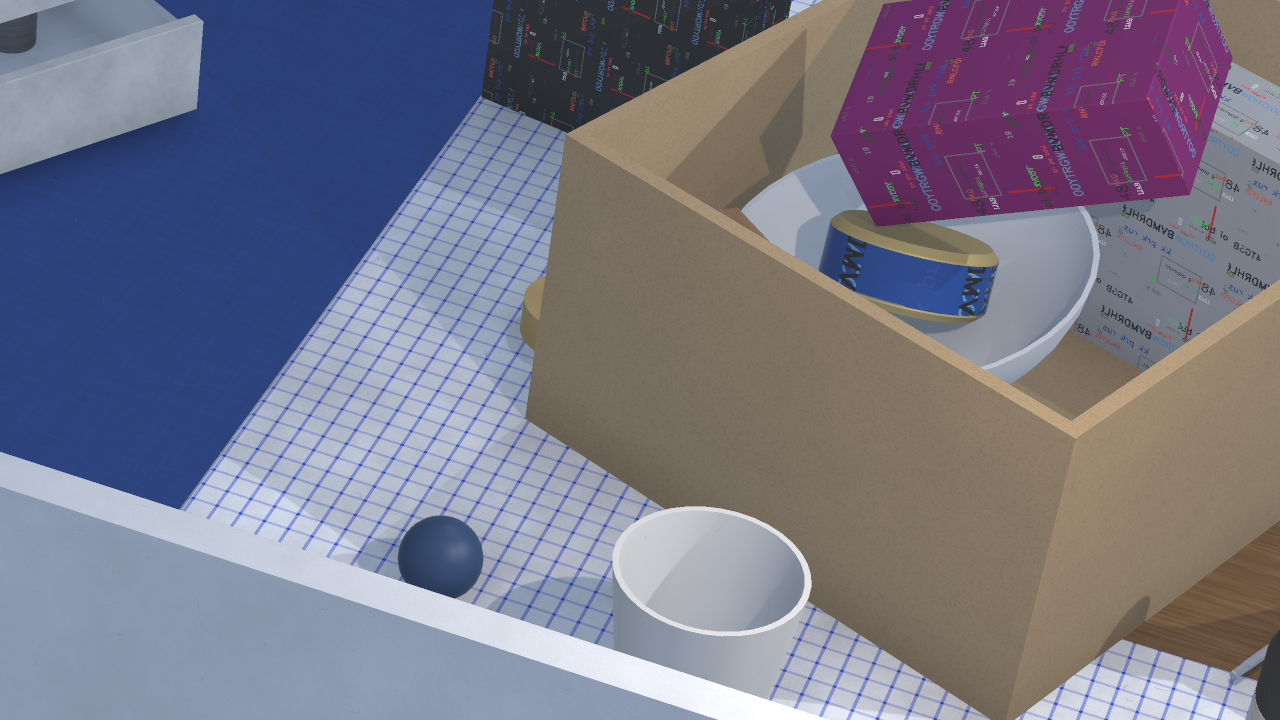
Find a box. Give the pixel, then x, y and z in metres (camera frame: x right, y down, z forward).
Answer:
(1029, 105), at (0.182, -0.119, 1.867)

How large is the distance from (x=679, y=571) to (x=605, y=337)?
0.526 feet

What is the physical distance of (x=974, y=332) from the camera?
1.979m

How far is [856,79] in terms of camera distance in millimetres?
1939

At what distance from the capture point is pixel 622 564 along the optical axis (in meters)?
1.772

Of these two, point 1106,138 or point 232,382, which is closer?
point 1106,138

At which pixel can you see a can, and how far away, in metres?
[911,267], 1.924 metres

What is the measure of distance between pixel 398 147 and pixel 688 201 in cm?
147.2

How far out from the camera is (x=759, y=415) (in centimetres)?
187.2

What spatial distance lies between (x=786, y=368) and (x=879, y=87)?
0.164m

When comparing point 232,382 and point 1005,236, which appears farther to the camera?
point 232,382

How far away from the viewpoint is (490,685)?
5.141ft

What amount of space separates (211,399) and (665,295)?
46.01 inches

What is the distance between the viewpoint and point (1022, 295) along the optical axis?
1983 mm

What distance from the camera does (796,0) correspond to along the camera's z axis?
2.340m

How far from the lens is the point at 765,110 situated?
2004 millimetres

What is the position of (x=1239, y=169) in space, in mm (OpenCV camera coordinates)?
(296, -94, 1976)

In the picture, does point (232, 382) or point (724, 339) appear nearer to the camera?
point (724, 339)

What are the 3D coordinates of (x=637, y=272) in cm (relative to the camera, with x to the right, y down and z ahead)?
(-0.1, -4.1, 188.9)
